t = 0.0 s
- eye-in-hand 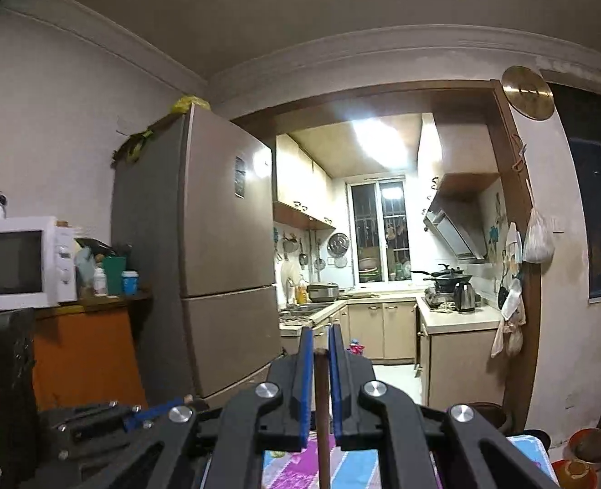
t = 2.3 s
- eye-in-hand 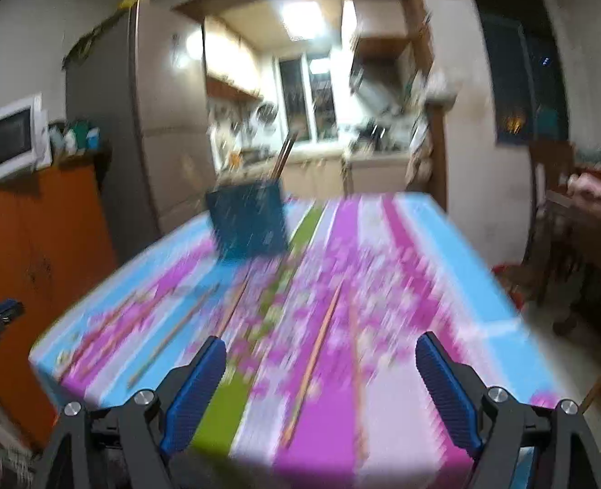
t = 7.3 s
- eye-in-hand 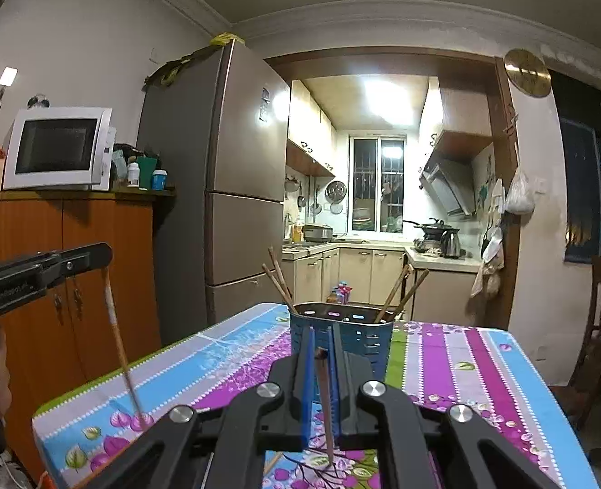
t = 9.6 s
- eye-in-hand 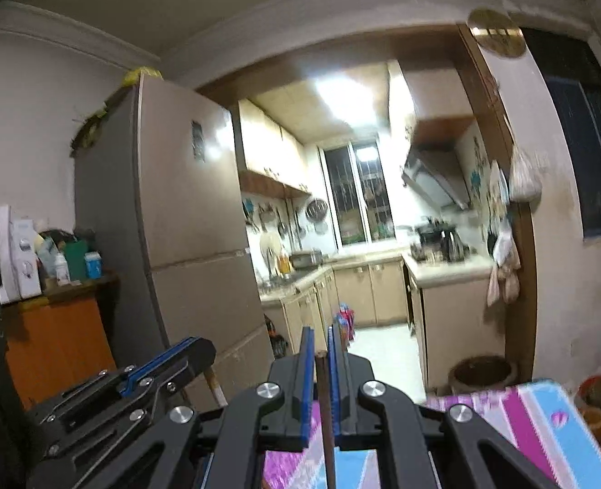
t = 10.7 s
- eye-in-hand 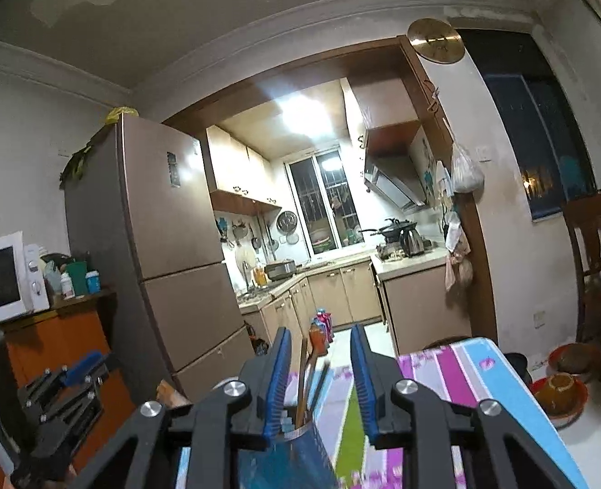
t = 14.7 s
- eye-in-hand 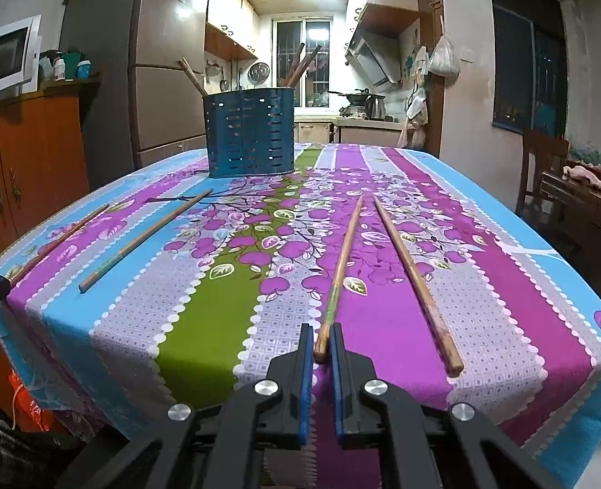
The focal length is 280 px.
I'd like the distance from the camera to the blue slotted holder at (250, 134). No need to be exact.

approx. 0.4 meters

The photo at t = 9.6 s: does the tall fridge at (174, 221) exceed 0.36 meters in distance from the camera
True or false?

true

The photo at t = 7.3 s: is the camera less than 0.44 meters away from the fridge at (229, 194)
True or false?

false

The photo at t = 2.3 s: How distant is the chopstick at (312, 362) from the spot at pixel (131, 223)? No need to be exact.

approx. 1.2 meters

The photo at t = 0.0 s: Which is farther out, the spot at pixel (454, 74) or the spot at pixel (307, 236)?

the spot at pixel (307, 236)

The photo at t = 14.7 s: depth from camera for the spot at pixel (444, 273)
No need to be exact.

approx. 0.2 meters

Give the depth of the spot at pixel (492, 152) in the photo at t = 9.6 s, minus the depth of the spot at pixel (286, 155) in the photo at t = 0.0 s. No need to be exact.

-1.1 meters

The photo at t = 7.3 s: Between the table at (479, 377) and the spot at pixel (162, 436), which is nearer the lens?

the spot at pixel (162, 436)

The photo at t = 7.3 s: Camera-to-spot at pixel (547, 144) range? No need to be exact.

approx. 1.1 meters

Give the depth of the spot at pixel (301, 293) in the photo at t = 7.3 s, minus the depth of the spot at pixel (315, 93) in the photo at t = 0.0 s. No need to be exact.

0.6 meters

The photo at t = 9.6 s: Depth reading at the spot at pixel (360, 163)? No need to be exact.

approx. 3.4 meters

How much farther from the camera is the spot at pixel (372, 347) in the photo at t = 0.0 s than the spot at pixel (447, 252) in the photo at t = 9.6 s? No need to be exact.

1.2 meters

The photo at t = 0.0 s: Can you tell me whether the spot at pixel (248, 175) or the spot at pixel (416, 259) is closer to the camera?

the spot at pixel (248, 175)

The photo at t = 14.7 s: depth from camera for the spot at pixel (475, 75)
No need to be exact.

approx. 1.2 meters

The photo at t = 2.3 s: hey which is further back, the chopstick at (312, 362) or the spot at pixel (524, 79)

the spot at pixel (524, 79)

